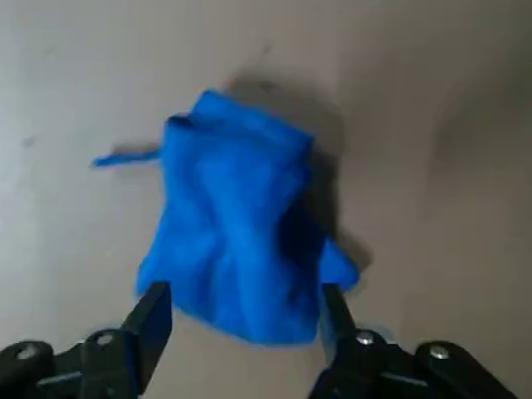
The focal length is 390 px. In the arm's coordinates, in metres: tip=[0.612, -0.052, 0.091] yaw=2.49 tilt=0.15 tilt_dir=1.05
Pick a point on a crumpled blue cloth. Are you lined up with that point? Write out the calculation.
Crumpled blue cloth: at (236, 229)
Spot straight below the gripper: (250, 241)
Gap right in the picture ≈ -0.007 m
Gap up in the picture ≈ 0.006 m
Picture right, in the arm's axes = (cos(yaw), sin(yaw)) = (cos(2.49), sin(2.49)) = (-0.795, 0.606)
Picture up, in the arm's axes = (-sin(yaw), cos(yaw)) = (-0.606, -0.795)
Move = gap right × picture right + gap up × picture up = -0.007 × (-0.795, 0.606) + 0.006 × (-0.606, -0.795) = (0.002, -0.009) m
Target = tip + move = (0.612, -0.052) + (0.002, -0.009) = (0.614, -0.061) m
Length of the move = √(0.002² + (-0.009)²) = 0.009 m
Lined up (within 0.02 m)? 0.009 < 0.02, so yes
